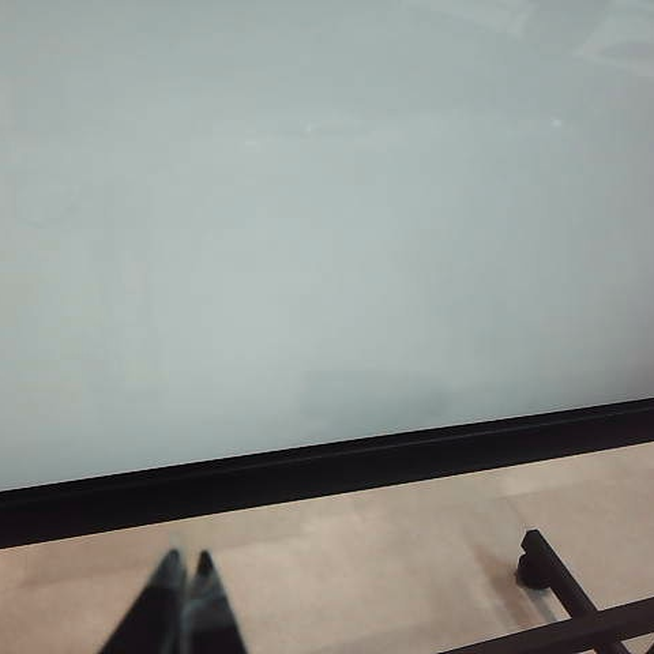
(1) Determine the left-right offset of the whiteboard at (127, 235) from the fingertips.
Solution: To line the gripper up with the whiteboard, it needs to move 0.048 m left.
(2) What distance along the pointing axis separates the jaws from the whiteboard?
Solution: Along where the gripper points, the separation between its tips and the whiteboard is 0.207 m.
